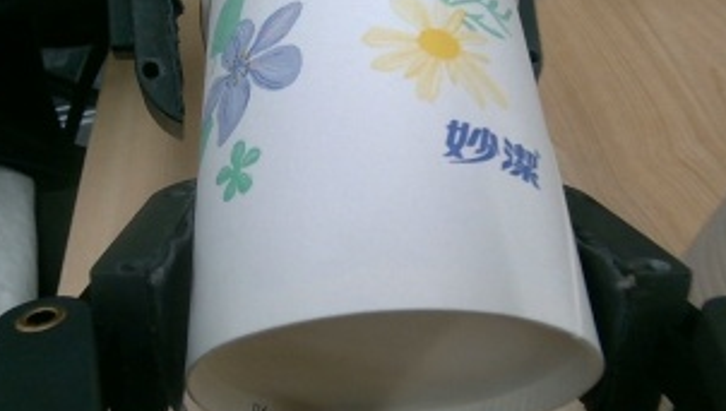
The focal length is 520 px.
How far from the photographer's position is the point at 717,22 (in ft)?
1.02

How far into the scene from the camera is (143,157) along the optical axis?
0.949ft

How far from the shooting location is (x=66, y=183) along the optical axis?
341 millimetres

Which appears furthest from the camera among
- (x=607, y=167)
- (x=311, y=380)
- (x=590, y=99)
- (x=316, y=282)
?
(x=590, y=99)

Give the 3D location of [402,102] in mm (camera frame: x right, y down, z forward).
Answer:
(5, -14, 68)

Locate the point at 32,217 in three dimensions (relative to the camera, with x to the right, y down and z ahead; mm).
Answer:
(-197, 7, 296)

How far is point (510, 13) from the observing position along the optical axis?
0.291 feet

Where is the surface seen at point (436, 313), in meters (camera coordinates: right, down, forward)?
(0.008, 0.012, 0.060)

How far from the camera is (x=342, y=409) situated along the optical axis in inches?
3.56

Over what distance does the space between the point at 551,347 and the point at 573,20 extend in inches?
11.94

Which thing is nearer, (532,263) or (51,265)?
(532,263)

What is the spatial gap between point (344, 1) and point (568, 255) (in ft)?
0.16

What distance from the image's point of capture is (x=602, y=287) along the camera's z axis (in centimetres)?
7.5

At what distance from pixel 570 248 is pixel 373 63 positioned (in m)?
0.04

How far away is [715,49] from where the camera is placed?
29.9 centimetres

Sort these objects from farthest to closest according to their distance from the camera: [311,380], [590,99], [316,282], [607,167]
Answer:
[590,99], [607,167], [311,380], [316,282]

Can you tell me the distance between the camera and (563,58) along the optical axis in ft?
1.00

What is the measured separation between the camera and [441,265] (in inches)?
2.38

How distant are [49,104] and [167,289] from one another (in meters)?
0.35

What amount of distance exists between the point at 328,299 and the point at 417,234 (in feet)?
0.04

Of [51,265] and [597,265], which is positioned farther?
[51,265]

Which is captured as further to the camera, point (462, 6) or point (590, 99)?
point (590, 99)

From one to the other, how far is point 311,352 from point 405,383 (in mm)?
17
